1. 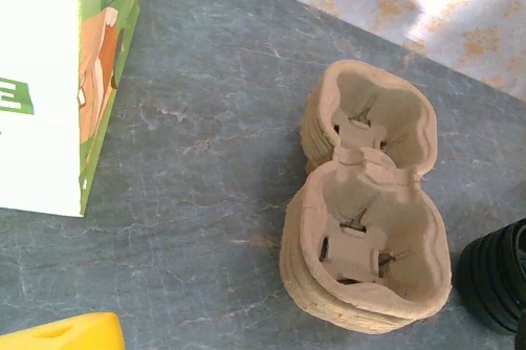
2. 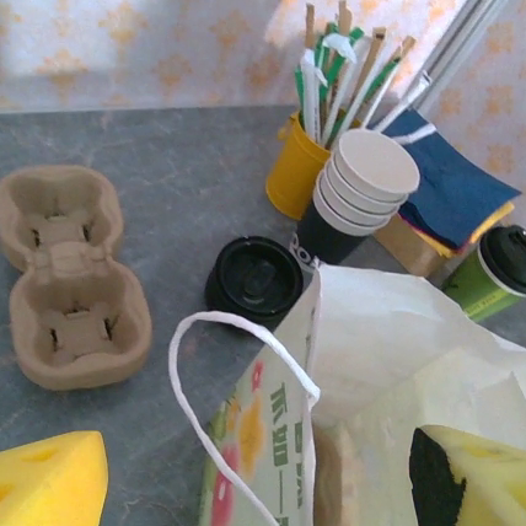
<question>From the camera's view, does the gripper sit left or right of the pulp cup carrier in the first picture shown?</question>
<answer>Left.</answer>
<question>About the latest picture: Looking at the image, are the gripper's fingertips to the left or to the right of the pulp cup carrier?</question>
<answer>Right.</answer>
